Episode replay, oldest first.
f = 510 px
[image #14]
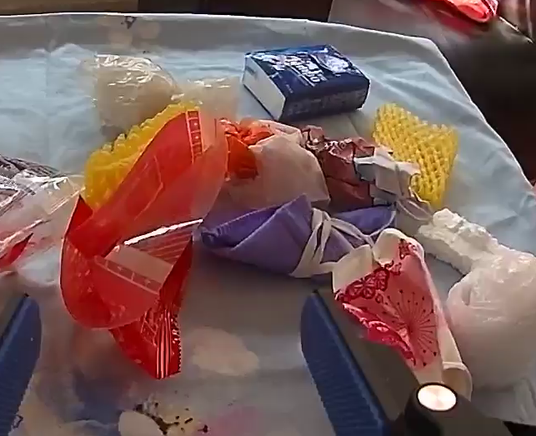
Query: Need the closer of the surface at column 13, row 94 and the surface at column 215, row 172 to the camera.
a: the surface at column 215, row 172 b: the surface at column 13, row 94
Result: a
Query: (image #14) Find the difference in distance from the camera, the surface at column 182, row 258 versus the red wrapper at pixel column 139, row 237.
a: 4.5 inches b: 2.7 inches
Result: b
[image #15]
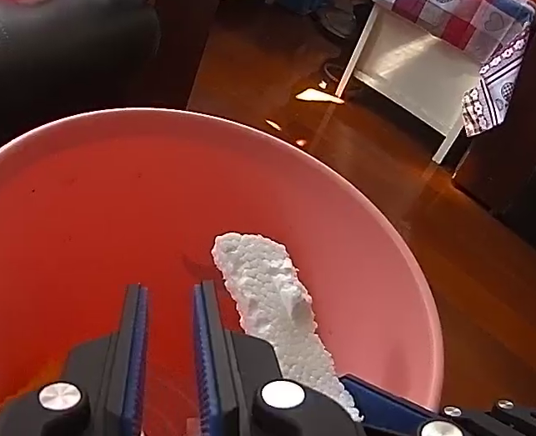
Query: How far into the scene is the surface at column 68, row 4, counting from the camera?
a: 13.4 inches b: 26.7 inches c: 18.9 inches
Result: b
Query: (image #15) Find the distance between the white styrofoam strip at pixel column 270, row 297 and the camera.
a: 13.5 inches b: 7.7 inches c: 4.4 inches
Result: b
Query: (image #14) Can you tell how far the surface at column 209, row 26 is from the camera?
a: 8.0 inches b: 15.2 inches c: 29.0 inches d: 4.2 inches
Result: b
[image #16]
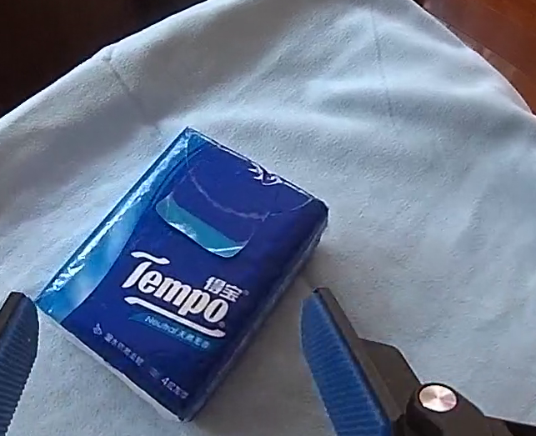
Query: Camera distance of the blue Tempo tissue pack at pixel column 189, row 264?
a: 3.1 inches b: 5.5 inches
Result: b
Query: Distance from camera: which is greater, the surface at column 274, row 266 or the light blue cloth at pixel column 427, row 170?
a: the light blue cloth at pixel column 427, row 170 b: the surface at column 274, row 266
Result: a
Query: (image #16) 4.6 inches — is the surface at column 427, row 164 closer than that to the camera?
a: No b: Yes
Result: a
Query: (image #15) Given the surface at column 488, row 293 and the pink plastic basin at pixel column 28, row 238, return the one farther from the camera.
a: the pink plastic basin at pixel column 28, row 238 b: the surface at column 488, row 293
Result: b
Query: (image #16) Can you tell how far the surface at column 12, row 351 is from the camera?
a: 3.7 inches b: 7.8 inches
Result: a
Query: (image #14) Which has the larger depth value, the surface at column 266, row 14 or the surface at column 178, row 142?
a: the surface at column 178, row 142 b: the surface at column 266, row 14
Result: b
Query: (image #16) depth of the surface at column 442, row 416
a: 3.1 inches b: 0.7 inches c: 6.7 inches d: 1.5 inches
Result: a
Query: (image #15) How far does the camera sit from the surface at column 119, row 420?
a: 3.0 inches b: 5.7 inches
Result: a
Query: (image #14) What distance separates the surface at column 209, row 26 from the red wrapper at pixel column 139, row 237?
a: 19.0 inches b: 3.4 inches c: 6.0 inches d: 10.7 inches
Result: d
